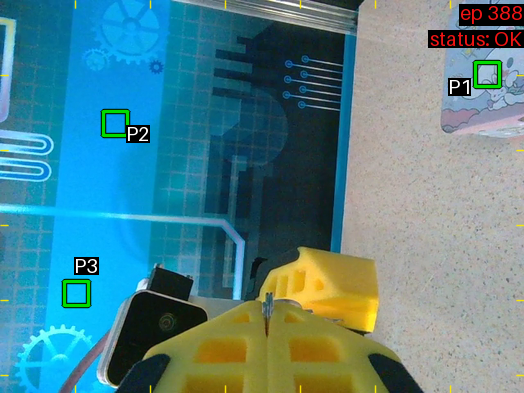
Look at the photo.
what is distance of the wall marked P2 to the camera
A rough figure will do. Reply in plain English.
0.68 metres, roughly.
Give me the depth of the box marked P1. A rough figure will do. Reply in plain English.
Maybe 0.28 metres.
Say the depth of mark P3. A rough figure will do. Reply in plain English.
Maybe 0.66 metres.
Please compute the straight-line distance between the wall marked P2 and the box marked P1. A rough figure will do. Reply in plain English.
Just about 0.65 metres.
